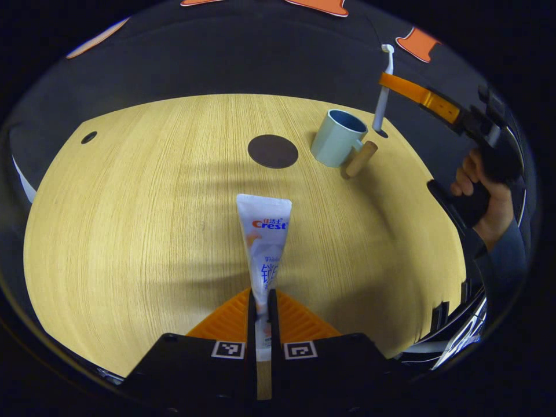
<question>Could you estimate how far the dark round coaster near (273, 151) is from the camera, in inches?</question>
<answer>12.8in</answer>
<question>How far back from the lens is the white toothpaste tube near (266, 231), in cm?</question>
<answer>12.2cm</answer>
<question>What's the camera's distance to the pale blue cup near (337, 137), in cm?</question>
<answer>27.4cm</answer>
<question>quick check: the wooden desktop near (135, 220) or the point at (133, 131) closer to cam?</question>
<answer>the wooden desktop near (135, 220)</answer>
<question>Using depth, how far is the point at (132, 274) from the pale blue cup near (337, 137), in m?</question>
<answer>0.386m</answer>
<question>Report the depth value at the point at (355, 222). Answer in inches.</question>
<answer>11.3in</answer>
